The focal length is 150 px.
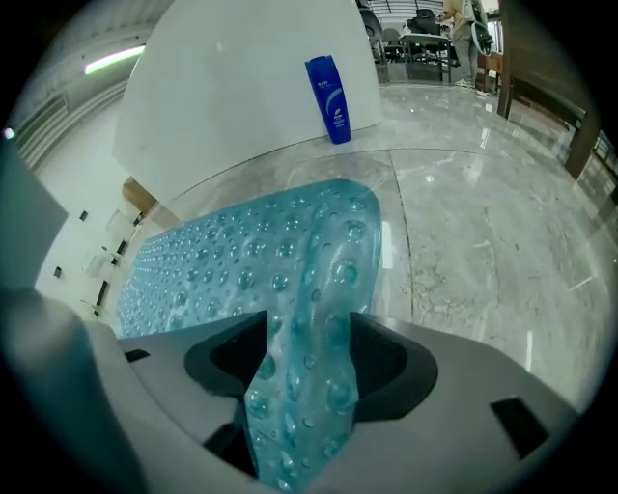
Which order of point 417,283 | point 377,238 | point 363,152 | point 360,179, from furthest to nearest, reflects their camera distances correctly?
point 363,152
point 360,179
point 377,238
point 417,283

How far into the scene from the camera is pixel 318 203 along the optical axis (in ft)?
0.585

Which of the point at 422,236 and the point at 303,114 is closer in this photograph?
the point at 422,236

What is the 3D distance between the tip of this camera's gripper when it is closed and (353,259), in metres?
0.063

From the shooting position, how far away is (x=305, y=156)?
0.920 ft

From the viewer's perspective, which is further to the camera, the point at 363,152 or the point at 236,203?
the point at 236,203

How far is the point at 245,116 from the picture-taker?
296mm

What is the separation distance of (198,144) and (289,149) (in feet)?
1.148

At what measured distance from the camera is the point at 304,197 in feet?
0.637

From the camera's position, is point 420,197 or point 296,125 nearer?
point 420,197

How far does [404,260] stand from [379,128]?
32.3cm

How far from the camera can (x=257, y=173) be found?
0.324 metres

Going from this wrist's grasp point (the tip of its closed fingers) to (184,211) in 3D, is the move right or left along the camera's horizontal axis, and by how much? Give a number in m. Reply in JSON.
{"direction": "left", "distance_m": 0.438}

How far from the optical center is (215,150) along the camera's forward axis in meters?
0.399

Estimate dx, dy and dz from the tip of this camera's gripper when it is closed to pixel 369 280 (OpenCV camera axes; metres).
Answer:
(0.056, -0.023, 0.005)

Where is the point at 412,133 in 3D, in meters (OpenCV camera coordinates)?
(0.212, -0.224, 0.216)

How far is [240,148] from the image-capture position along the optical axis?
382 millimetres

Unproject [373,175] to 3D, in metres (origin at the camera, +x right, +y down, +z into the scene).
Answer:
(0.089, -0.095, 0.180)

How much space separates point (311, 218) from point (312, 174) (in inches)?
4.25

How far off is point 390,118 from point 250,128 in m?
0.381

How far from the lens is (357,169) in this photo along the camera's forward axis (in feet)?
0.648

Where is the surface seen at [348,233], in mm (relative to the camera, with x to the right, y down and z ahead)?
(37, -10, 135)

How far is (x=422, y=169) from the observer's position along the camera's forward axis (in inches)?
6.15

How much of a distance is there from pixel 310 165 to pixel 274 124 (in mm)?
199

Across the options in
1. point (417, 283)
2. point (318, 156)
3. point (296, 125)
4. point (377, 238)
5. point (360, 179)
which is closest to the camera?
point (417, 283)

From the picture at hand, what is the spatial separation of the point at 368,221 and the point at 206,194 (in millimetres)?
506
